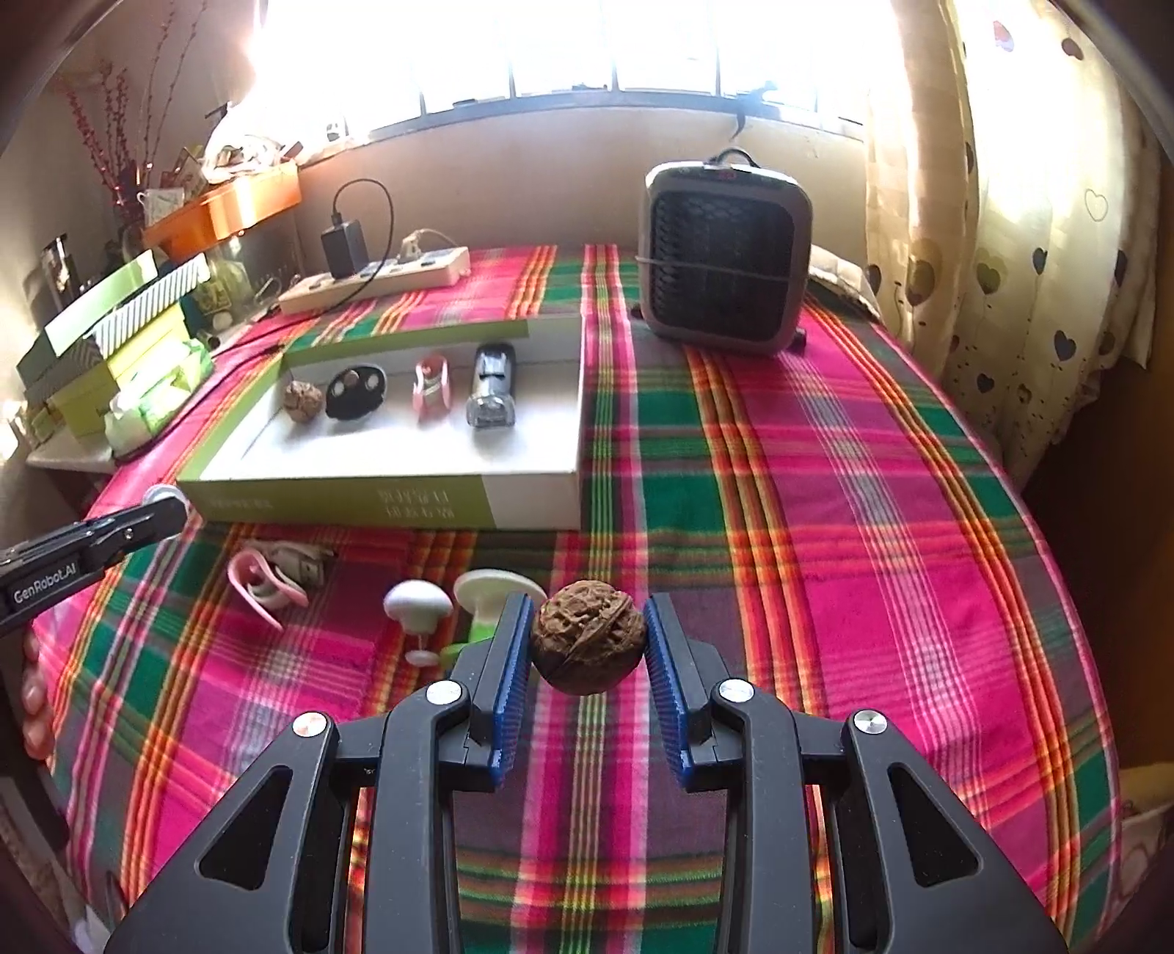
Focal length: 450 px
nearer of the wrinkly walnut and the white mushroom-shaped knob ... The wrinkly walnut.
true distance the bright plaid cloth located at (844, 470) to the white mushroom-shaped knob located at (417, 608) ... 22 centimetres.
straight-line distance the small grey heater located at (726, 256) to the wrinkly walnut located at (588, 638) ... 26 centimetres.
